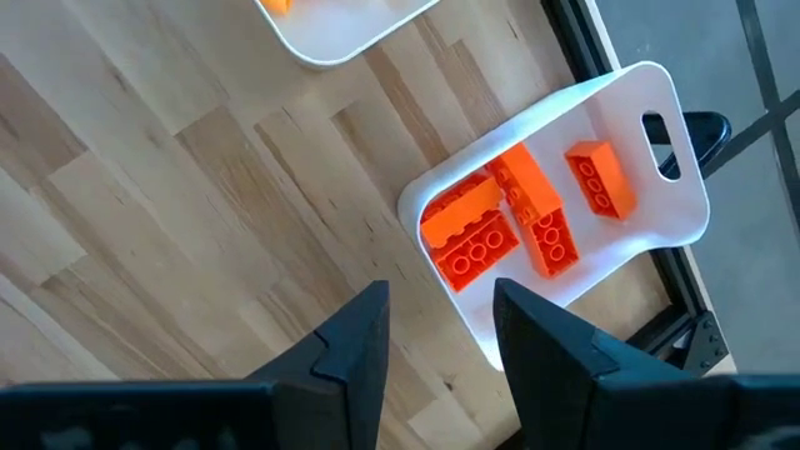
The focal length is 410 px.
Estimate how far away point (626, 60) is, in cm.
131.7
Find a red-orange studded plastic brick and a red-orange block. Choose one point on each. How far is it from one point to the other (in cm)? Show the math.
Red-orange studded plastic brick: at (531, 195), depth ≈ 28.0 cm
Red-orange block: at (593, 160), depth ≈ 31.0 cm
Offset in the image plane ≈ 6.3 cm
Depth offset = 31.0 − 28.0 = 3.0 cm
Distance = √(offset in the image plane² + depth offset²) = √(6.3² + 3.0²) = 7.0 cm
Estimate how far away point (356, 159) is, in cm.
29.6
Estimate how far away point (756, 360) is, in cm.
180.3
